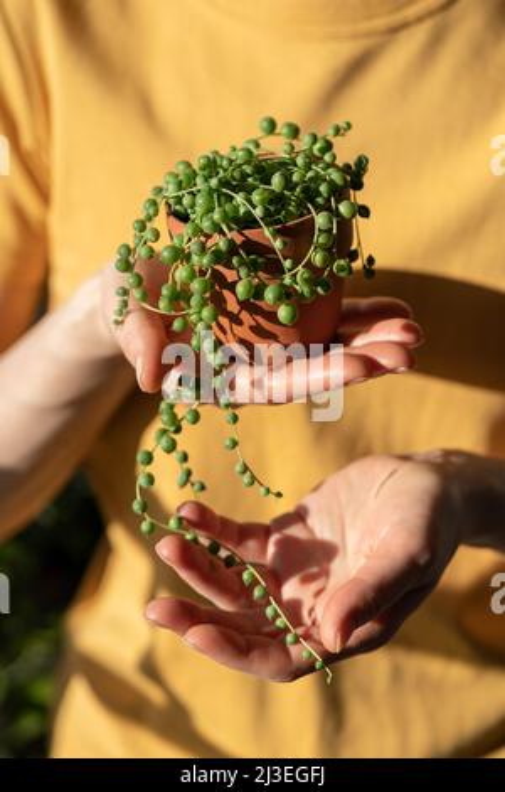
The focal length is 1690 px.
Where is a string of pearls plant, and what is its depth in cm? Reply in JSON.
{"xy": [260, 278], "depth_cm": 85.3}
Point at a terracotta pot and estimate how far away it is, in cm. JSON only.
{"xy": [263, 314], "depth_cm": 87.1}
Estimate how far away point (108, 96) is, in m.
1.00
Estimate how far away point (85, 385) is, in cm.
100.9
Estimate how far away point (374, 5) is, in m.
0.97
